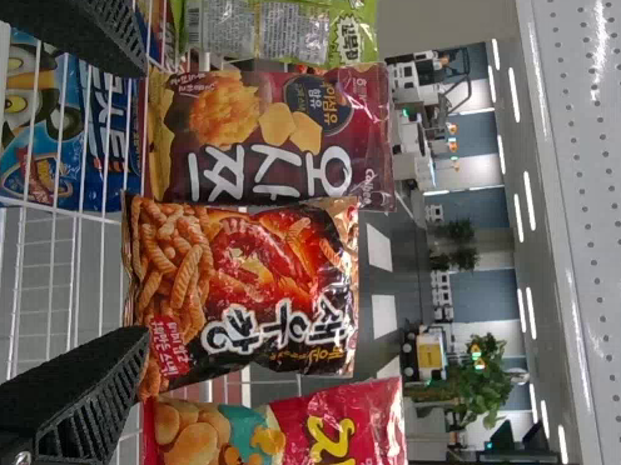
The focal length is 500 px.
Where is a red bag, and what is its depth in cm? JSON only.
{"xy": [329, 445], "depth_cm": 40.4}
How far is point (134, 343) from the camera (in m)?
0.146
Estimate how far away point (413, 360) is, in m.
6.392
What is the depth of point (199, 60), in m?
0.560
